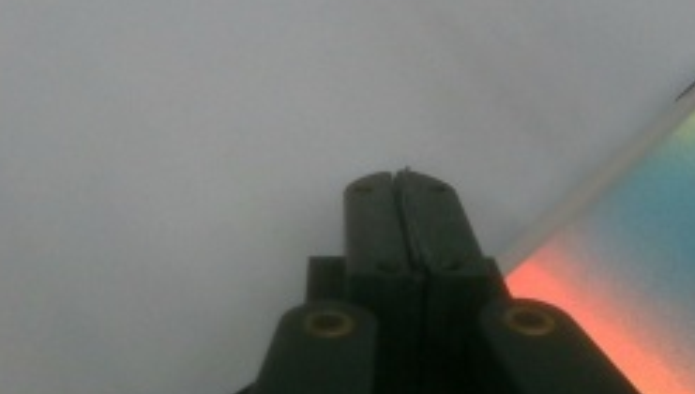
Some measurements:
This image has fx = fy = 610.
What's the camera depth reading for pixel column 60, row 237 (mm)? 118 mm.
Is it more than 50 mm from the camera to pixel column 18, row 251? True or false? True.
So how far away from us is pixel column 693, row 122 in this picture (mm)? 131 mm.
How far from pixel column 60, row 237 is pixel column 18, row 251 (mm)? 8 mm.
Let me check the distance from pixel column 558, row 32 to pixel column 693, row 122. (Unit: mm) 34 mm.
Can you tell how far pixel column 558, row 32 is from the camera (mm)? 136 mm.
Depth of pixel column 592, row 181 from the viewer (mm)? 126 mm.
